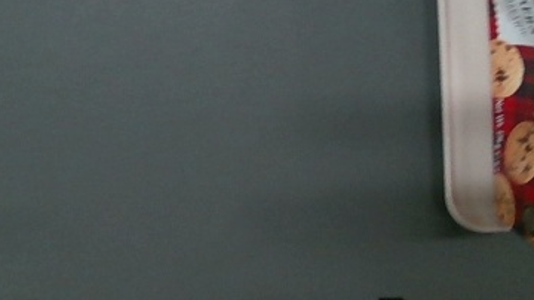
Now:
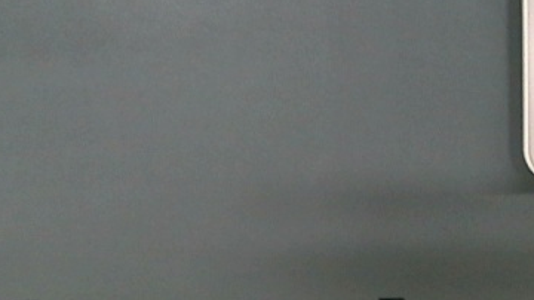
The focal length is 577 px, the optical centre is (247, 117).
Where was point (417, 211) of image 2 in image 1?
[332, 261]
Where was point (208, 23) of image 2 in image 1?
[93, 63]
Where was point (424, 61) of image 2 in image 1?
[333, 100]
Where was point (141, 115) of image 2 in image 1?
[29, 164]
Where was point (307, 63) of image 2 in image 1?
[204, 105]
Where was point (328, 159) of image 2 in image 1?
[232, 208]
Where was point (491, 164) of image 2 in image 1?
[411, 209]
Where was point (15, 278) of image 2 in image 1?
out of view
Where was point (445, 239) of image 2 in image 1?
[363, 290]
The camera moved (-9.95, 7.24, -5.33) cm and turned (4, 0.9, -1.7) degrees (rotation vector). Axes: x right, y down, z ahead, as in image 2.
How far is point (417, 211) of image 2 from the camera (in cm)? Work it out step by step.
Same point in image 1: (332, 261)
Lens distortion: small
With the camera's turn undone = (332, 261) rotated by (-4, -0.9, 1.7) degrees = (319, 307)
Parallax in x = 319 - 417 = -98 px
Pixels from centre = 319 - 247 = 72 px
Depth = (focal length · move right - pixels from centre · move ahead) / parallax = (577 · (-9.95) - 72 · (-5.33)) / (-98) = (-5741.15 - (-383.76)) / (-98) = -5357.39 / (-98) = 54.7 cm
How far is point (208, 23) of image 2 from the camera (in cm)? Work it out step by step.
Same point in image 1: (93, 63)
Lens distortion: small
With the camera's turn undone = (93, 63) rotated by (-4, -0.9, 1.7) degrees = (85, 99)
Parallax in x = 85 - 208 = -123 px
Pixels from centre = 85 - 247 = -162 px
Depth = (focal length · move right - pixels from centre · move ahead) / parallax = (577 · (-9.95) - (-162) · (-5.33)) / (-123) = (-5741.15 - 863.46) / (-123) = -6604.61 / (-123) = 53.7 cm
